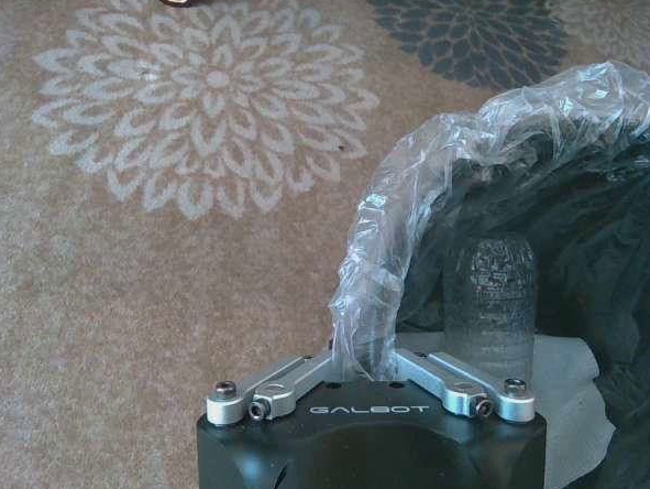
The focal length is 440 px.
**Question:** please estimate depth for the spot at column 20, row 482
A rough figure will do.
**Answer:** about 375 mm

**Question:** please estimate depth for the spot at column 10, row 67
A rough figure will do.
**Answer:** about 561 mm

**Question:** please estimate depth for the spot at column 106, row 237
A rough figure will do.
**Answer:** about 484 mm

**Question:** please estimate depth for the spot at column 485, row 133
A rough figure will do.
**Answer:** about 175 mm

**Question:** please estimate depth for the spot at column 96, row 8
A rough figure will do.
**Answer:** about 631 mm

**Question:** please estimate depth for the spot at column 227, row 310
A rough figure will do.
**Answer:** about 471 mm

